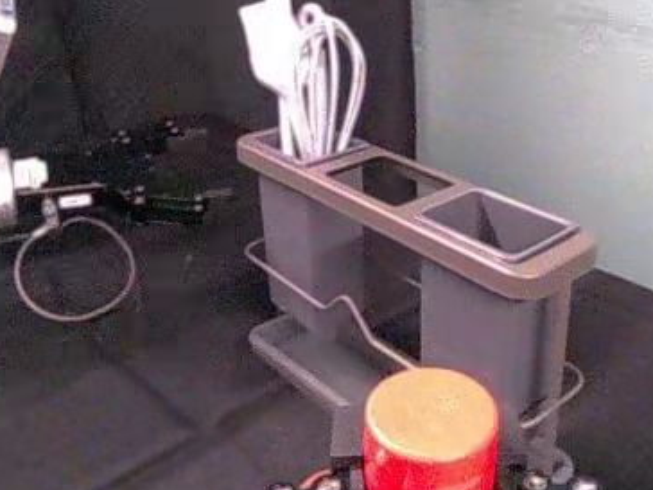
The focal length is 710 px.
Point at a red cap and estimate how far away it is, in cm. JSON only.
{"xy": [433, 419], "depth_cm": 12.8}
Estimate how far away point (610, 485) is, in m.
0.397
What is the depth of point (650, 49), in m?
0.831
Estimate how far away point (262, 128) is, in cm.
108.3
